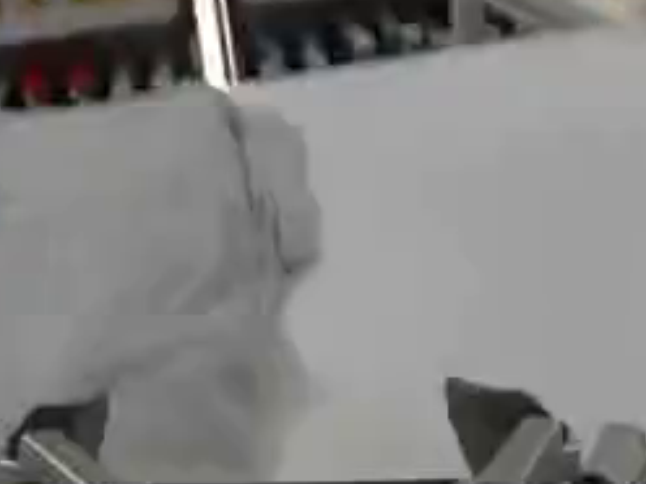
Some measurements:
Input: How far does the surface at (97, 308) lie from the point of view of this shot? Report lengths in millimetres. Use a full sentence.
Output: The camera is separated from the surface at (97, 308) by 353 mm.
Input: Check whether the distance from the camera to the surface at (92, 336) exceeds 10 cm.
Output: yes
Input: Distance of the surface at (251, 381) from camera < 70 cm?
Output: yes
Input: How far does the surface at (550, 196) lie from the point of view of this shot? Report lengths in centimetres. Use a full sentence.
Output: In this image, the depth of the surface at (550, 196) is roughly 40.9 cm.
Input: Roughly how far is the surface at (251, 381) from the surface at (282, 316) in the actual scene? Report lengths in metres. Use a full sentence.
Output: As the crow flies, the surface at (251, 381) to the surface at (282, 316) is 0.038 m.
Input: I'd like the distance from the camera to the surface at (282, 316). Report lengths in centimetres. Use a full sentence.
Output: Along the camera's viewing axis, the surface at (282, 316) is 34.3 cm out.
